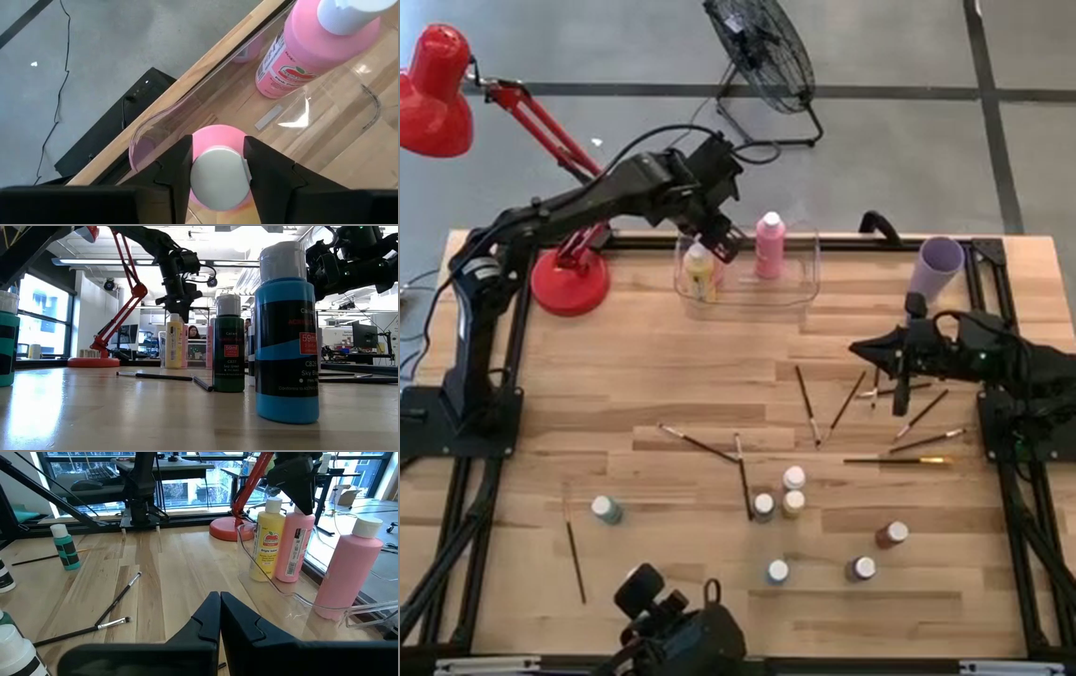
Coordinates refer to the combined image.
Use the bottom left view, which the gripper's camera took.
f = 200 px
How far away from the fingertips is the yellow bottle near 268,539 in millimeters? Digits only. 290
